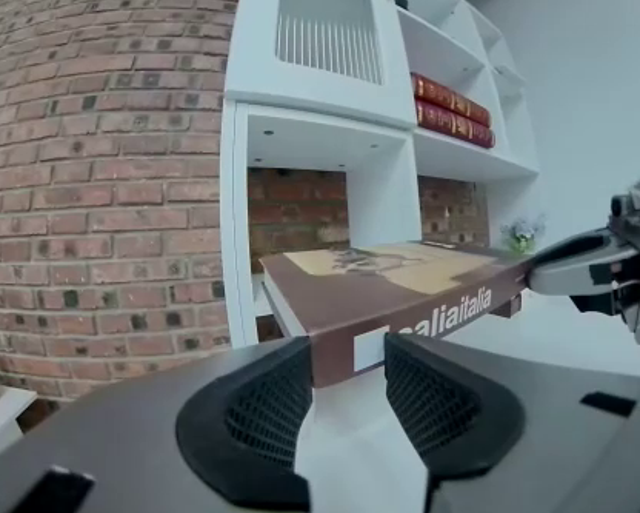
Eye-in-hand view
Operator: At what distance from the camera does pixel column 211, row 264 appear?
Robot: 53.3 cm
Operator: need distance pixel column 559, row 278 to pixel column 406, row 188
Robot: 26.8 cm
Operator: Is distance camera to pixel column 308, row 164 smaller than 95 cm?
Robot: yes
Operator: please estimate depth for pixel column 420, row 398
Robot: 7.6 cm
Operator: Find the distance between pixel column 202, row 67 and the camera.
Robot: 46.5 cm
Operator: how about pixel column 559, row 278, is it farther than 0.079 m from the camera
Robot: yes
